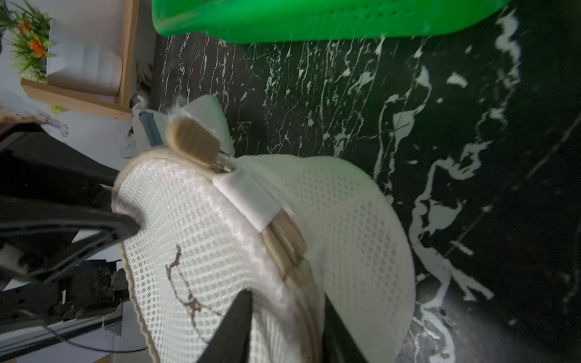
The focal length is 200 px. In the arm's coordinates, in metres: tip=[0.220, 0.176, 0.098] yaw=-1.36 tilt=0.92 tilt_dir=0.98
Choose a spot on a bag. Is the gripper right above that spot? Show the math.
Bag: pixel (220, 235)
Going straight down, the gripper lands at: (283, 299)
Offset right in the picture ≈ -0.016 m
Offset up in the picture ≈ 0.028 m
Picture right, in the arm's axes = (cos(yaw), sin(yaw)) = (cos(-1.36), sin(-1.36)) = (0.209, -0.978)
Picture up, in the arm's axes = (-sin(yaw), cos(yaw)) = (0.978, 0.209)
Move = offset right × picture right + offset up × picture up = -0.016 × (0.209, -0.978) + 0.028 × (0.978, 0.209) = (0.024, 0.021) m
Target = tip + move = (0.220, 0.176) + (0.024, 0.021) = (0.244, 0.197) m
Length of the move = √(0.024² + 0.021²) = 0.032 m
Lined up (within 0.02 m)? 0.032 ≥ 0.02, so no
